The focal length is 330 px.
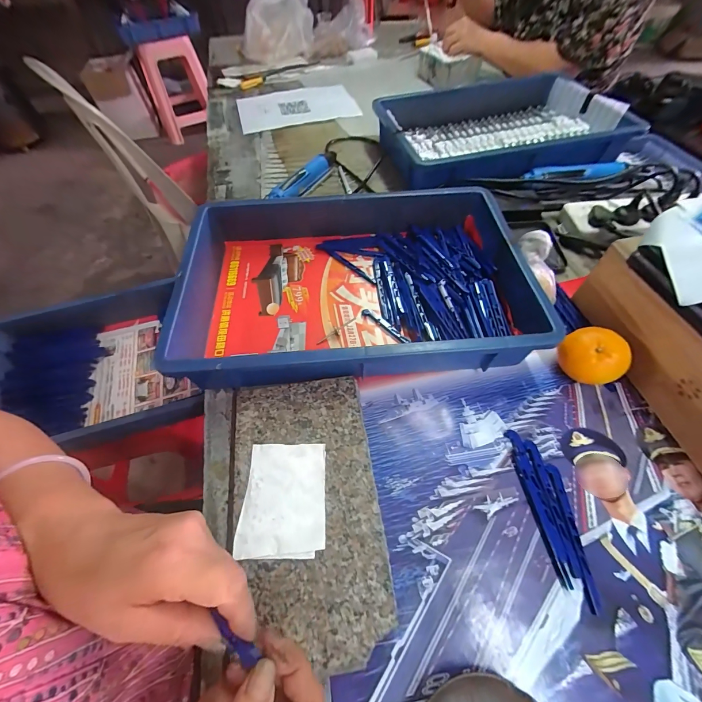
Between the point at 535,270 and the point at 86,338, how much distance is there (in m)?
0.80

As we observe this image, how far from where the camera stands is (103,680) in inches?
7.86

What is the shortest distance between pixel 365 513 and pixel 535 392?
248mm

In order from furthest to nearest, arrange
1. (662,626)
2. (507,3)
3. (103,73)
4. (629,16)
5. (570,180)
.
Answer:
(103,73), (507,3), (629,16), (570,180), (662,626)

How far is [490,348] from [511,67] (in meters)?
1.01

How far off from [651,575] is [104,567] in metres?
0.42

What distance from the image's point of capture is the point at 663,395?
0.36m

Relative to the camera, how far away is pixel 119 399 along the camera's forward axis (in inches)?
22.88

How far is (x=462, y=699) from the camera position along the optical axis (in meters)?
0.24

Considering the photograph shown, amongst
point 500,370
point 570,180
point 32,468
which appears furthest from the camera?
point 570,180

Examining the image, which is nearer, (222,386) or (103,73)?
(222,386)

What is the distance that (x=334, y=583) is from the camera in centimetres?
27.0

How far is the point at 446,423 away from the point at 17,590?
13.92 inches

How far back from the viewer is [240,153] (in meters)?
0.72

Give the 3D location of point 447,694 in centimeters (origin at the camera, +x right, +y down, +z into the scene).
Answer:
(7.1, 25.4, 24.0)

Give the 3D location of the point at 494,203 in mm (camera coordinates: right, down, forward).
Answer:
(212, -217, 480)

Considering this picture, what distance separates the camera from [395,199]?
1.609 ft

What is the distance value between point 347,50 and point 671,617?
1.50 metres

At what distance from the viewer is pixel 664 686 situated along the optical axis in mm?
251

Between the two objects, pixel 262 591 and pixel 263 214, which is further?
pixel 263 214

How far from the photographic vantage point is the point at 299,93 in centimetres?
88.8

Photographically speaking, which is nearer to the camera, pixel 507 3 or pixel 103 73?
pixel 507 3

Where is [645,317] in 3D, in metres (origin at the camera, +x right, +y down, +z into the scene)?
(0.324, -0.036, 0.358)
